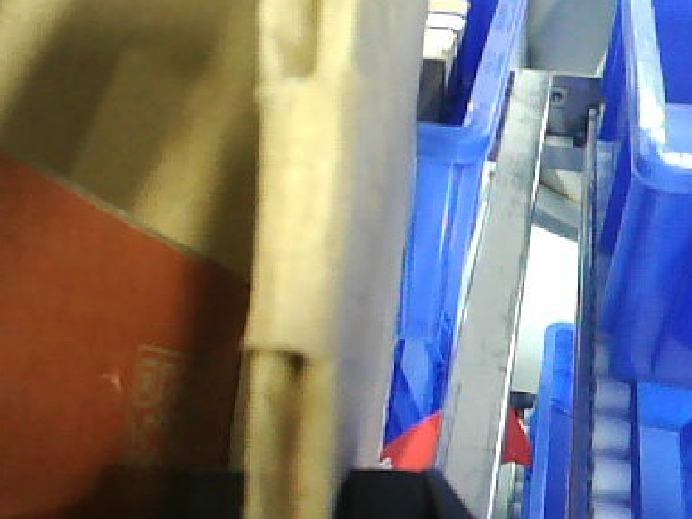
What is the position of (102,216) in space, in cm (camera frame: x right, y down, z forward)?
(-3.6, -0.6, 12.8)

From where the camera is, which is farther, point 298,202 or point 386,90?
point 386,90

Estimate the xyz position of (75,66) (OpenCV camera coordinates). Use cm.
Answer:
(-8.7, -6.2, 28.5)

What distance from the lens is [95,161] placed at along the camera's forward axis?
0.286 meters

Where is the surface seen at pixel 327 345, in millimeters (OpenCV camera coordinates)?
(-2, 7, 75)

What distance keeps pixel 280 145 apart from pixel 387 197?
71mm

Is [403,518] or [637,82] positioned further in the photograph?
[637,82]

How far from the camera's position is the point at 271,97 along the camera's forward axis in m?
0.076

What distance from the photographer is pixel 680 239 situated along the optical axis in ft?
1.732

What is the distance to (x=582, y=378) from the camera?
23.22 inches

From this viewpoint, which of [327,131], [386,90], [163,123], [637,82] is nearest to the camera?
[327,131]

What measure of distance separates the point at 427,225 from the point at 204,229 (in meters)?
0.348

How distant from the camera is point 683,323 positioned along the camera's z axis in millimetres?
569

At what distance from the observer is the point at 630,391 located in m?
0.598

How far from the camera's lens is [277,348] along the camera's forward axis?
0.243ft

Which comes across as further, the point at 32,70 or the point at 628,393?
the point at 628,393

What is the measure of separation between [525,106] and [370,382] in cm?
68.4

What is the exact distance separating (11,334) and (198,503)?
0.034m

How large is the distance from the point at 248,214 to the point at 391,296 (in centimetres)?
8.6

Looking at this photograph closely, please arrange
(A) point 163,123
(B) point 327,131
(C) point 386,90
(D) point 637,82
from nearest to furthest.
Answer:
(B) point 327,131
(C) point 386,90
(A) point 163,123
(D) point 637,82

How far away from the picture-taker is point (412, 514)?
95mm

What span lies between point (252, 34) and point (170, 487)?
0.208m

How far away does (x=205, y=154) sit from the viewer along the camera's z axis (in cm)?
27.7
